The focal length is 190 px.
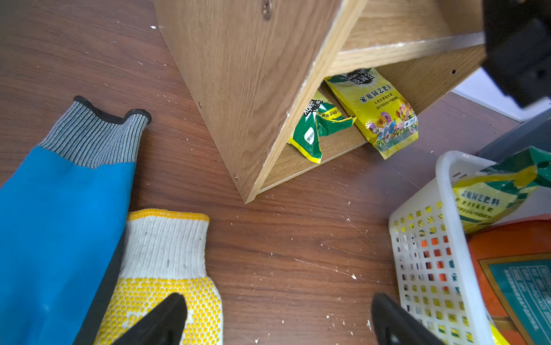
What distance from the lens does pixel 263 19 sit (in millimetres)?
90

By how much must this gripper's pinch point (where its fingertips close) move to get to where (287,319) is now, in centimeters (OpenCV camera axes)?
(1.3, 8.3, 10.5)

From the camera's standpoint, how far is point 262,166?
147 mm

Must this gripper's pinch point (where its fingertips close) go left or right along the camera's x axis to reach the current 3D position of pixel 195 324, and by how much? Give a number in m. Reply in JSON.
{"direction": "left", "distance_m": 0.069}

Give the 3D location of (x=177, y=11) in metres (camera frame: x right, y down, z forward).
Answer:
(-0.091, -0.149, 0.180)

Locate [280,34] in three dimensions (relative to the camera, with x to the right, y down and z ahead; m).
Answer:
(0.002, -0.061, 0.084)

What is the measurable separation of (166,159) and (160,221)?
6.6 centimetres

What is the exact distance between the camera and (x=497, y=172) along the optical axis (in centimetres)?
18.9

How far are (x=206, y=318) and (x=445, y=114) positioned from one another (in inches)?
22.65

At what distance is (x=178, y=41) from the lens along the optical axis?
21.2 centimetres

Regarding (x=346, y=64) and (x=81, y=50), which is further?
(x=81, y=50)

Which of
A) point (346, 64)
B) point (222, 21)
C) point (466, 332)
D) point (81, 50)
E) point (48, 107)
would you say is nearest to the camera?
point (346, 64)

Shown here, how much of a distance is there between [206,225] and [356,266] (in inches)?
7.40

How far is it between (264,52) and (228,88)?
0.059 meters

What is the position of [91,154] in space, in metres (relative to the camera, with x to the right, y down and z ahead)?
(-0.172, -0.025, 0.180)

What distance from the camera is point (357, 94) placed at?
0.939ft

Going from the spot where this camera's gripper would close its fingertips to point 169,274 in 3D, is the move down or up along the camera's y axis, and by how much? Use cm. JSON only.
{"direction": "down", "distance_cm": 2.7}

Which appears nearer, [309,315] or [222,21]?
[222,21]

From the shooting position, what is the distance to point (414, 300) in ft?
0.708

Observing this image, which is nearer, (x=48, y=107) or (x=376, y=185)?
(x=48, y=107)

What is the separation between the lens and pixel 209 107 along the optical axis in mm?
206

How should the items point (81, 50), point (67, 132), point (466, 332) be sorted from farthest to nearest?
point (81, 50), point (67, 132), point (466, 332)

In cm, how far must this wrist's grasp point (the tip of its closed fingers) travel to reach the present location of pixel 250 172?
10.0

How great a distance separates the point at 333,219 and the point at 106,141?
26.4cm

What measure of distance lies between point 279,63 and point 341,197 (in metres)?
0.214

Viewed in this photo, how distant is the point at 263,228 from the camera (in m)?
0.223

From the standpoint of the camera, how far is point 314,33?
0.232 ft
